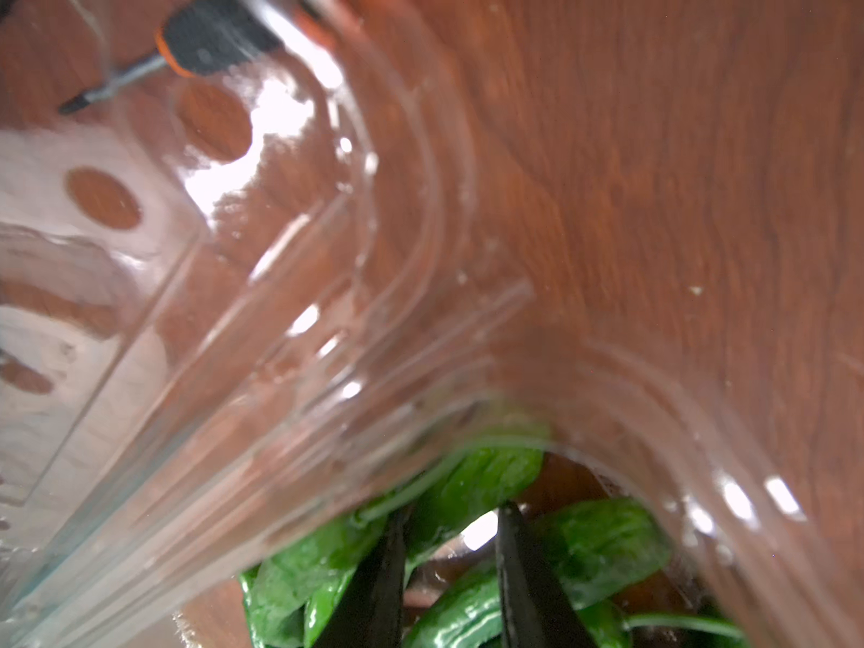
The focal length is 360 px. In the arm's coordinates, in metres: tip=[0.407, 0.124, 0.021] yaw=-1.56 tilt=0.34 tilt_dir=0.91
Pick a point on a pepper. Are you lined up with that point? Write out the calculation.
Pepper: at (603, 541)
Where the gripper would land: (465, 523)
Gap right in the picture ≈ 0.034 m
Gap up in the picture ≈ 0.003 m
Picture right, in the arm's axes = (cos(yaw), sin(yaw)) = (cos(-1.56), sin(-1.56)) = (0.011, -1.000)
Picture up, in the arm's axes = (-sin(yaw), cos(yaw)) = (1.000, 0.011)
Move = gap right · picture right + gap up · picture up = 0.034 · (0.011, -1.000) + 0.003 · (1.000, 0.011) = (0.003, -0.034) m
Goal = tip + move = (0.407, 0.124) + (0.003, -0.034) = (0.410, 0.090) m
Length of the move = √(0.003² + (-0.034)²) = 0.034 m
Lined up (within 0.02 m)? 0.034 ≥ 0.02, so no
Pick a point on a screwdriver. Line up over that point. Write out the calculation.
Screwdriver: at (211, 36)
Where the gripper would land: (465, 523)
Gap right in the picture ≈ -0.066 m
Gap up in the picture ≈ 0.113 m
Picture right, in the arm's axes = (cos(yaw), sin(yaw)) = (cos(-1.56), sin(-1.56)) = (0.011, -1.000)
Picture up, in the arm's axes = (-sin(yaw), cos(yaw)) = (1.000, 0.011)
Move = gap right · picture right + gap up · picture up = -0.066 · (0.011, -1.000) + 0.113 · (1.000, 0.011) = (0.112, 0.067) m
Goal = tip + move = (0.407, 0.124) + (0.112, 0.067) = (0.519, 0.191) m
Length of the move = √(0.112² + 0.067²) = 0.131 m
Lined up already (within 0.02 m)? 0.131 ≥ 0.02, so no
